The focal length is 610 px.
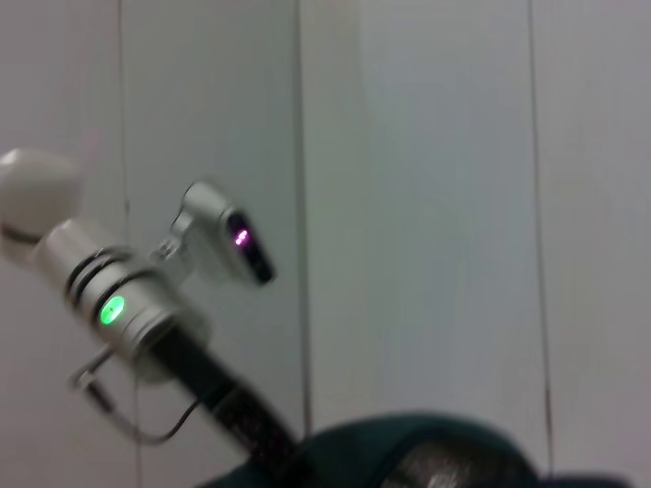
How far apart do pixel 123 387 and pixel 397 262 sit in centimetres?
73.6

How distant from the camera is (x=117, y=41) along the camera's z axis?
48.61 inches

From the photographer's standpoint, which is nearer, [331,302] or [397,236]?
[397,236]

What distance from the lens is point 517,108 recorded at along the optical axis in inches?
21.69

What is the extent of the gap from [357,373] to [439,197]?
409 millimetres

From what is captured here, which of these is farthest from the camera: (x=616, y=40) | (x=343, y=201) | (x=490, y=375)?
(x=343, y=201)

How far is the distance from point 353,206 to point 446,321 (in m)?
0.32

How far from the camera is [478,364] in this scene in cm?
64.4

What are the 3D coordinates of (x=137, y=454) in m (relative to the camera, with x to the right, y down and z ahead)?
(-0.403, 0.434, 1.289)

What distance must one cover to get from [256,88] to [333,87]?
311 mm

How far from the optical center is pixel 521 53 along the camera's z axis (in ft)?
1.77

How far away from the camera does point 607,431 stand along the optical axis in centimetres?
47.5

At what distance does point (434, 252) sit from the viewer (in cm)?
72.0

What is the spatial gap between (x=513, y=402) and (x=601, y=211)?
0.711 ft

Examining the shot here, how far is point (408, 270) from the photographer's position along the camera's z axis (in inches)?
31.30

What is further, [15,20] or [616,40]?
[15,20]

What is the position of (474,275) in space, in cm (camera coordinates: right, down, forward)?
(14.7, 3.0, 63.8)

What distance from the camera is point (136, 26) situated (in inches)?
48.77

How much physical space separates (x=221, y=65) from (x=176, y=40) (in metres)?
0.10

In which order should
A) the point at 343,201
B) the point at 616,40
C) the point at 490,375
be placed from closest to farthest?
the point at 616,40
the point at 490,375
the point at 343,201

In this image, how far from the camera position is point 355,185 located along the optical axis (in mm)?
959

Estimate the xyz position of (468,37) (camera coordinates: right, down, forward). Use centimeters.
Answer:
(13.5, -20.7, 61.5)

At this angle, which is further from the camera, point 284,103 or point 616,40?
point 284,103
